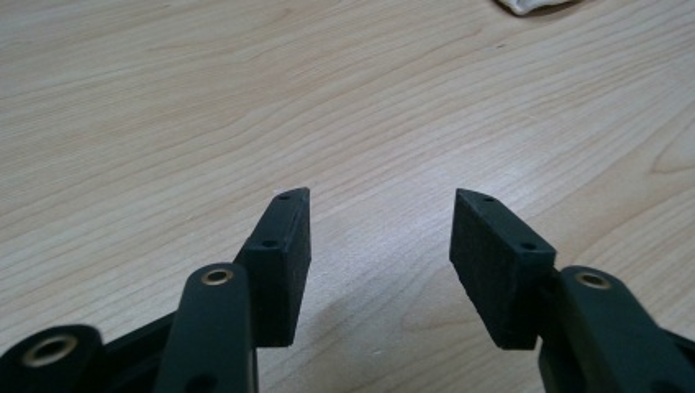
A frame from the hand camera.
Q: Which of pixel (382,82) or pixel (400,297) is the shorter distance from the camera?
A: pixel (400,297)
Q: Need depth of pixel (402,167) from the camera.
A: 157 mm
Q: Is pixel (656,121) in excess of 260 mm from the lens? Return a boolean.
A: false
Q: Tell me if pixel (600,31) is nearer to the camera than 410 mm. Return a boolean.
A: true
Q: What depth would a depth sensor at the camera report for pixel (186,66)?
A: 213 mm
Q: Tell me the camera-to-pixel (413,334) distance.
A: 114 mm
